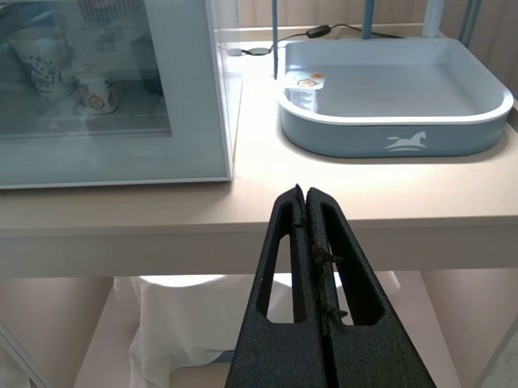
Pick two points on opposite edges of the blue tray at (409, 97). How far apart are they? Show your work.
True span ≈ 33.5 cm
Endpoints: (277, 100), (511, 95)
Span in the image = √((511 - 277)² + (100 - 95)²) = 234 px
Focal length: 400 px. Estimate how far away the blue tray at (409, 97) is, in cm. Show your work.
Distance = focal length × true span / span in the image = 400 × 33.5 / 234 = 57.3 cm
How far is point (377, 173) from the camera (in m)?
0.536
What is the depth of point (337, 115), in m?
0.657
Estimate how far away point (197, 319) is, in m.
0.769
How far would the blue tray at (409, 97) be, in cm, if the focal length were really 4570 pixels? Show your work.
Distance = focal length × true span / span in the image = 4570 × 33.5 / 234 = 654.3 cm
